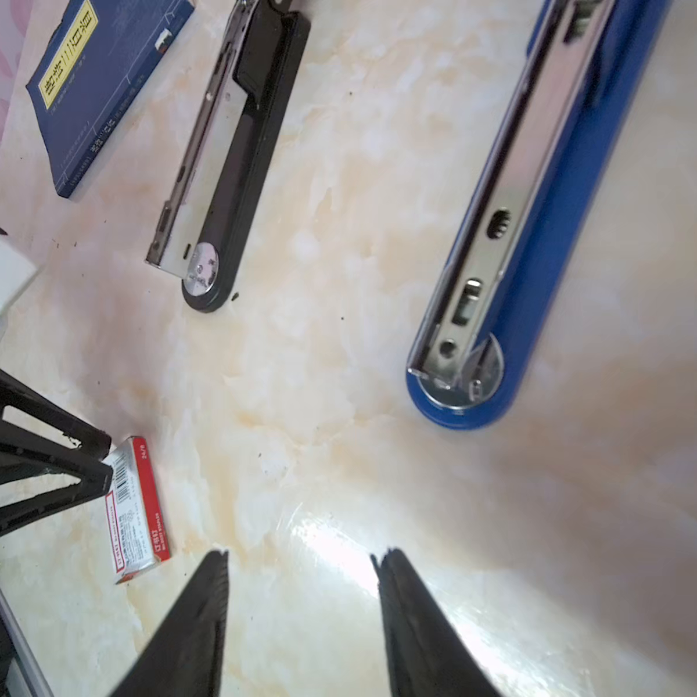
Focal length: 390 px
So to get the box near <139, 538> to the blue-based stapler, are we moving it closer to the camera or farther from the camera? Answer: closer
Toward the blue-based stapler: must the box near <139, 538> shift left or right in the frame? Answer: right
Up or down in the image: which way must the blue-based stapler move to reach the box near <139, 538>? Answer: down
